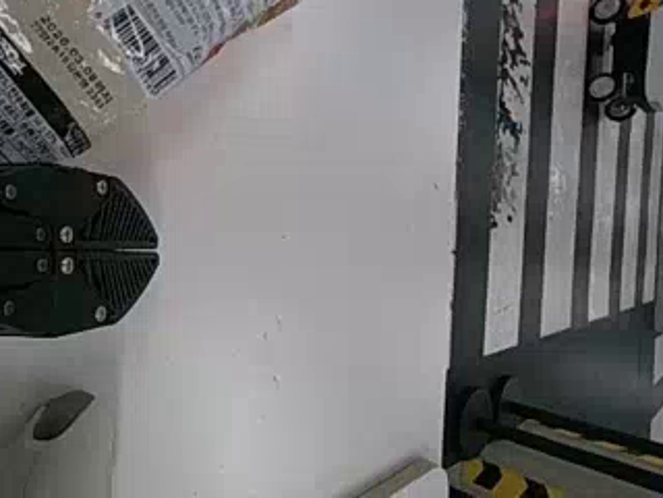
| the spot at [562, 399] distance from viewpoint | 3131 millimetres. |
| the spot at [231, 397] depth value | 260 millimetres. |
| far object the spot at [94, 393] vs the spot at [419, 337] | The spot at [419, 337]. |
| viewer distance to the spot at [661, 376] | 5857 millimetres. |
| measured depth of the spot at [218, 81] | 245 millimetres. |
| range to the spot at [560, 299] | 2978 millimetres. |
